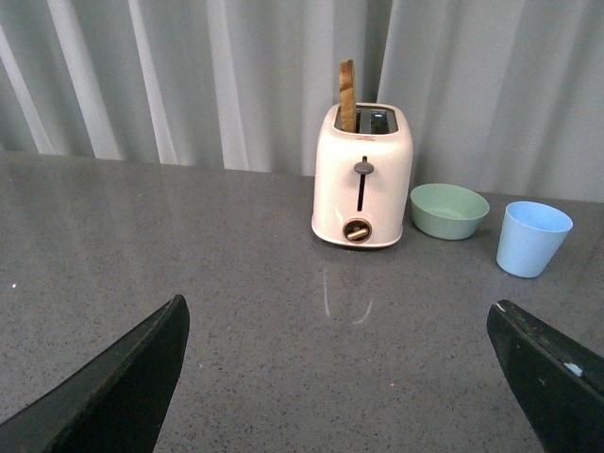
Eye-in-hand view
Operator: From where the camera sits, does the spot at pixel (164, 384) lie nearer than the blue cup @ (531, 237)?
(a) No
(b) Yes
Robot: (b)
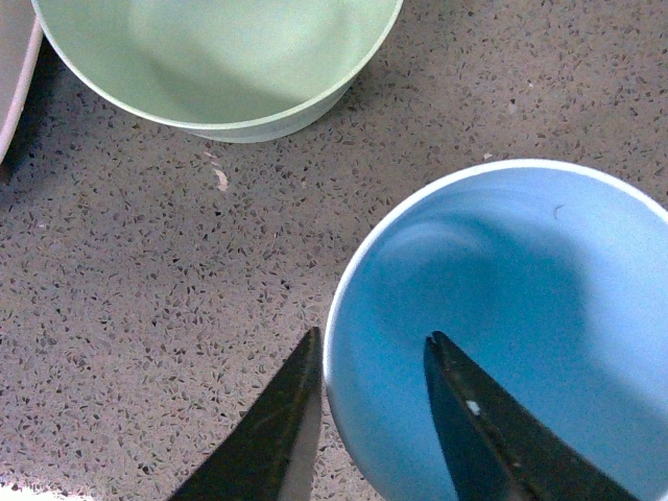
Operator: From where the camera sits, does the spot at pixel (502, 214) lie nearer than the spot at pixel (399, 194)?
(a) No
(b) Yes
Robot: (b)
